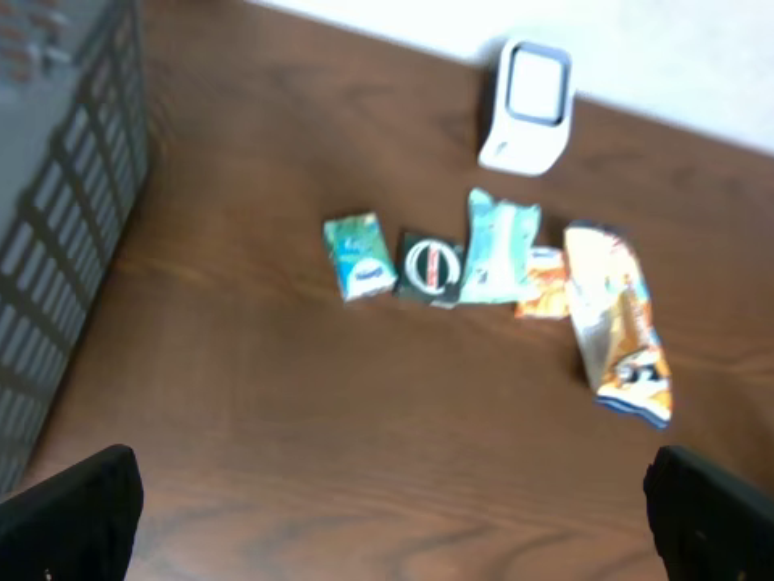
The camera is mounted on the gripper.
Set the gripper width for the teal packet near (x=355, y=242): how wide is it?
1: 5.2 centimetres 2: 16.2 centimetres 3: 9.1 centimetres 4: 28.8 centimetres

1: 5.2 centimetres

